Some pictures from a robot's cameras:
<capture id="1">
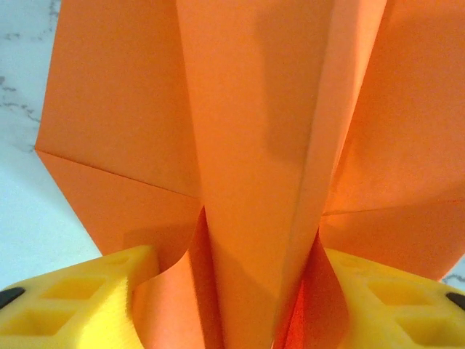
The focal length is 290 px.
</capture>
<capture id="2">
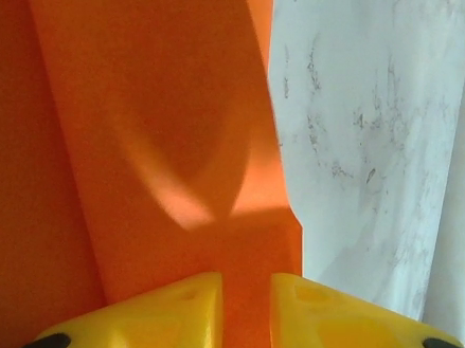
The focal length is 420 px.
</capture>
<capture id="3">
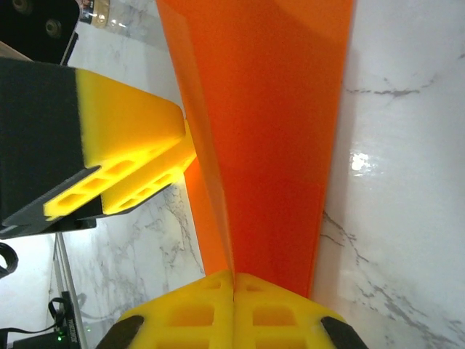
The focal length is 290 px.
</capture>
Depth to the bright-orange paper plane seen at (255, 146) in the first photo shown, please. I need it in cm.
7.1 cm
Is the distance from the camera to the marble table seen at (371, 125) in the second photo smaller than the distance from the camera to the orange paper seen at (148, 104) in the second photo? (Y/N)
N
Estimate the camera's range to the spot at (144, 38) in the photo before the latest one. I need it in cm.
6.9 cm
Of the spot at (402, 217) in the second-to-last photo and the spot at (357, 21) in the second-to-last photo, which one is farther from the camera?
the spot at (402, 217) in the second-to-last photo
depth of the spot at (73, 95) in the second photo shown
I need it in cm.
6.2 cm
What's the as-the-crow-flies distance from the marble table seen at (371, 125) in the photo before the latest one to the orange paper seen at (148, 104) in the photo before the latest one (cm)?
16.0 cm
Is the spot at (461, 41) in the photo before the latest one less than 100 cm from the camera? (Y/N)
Y
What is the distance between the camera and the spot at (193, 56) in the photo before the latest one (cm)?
7.7 cm
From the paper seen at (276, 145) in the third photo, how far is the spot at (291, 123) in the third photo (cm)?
0.9 cm
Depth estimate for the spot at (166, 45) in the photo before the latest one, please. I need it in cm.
7.3 cm
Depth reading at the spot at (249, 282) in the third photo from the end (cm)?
8.5 cm
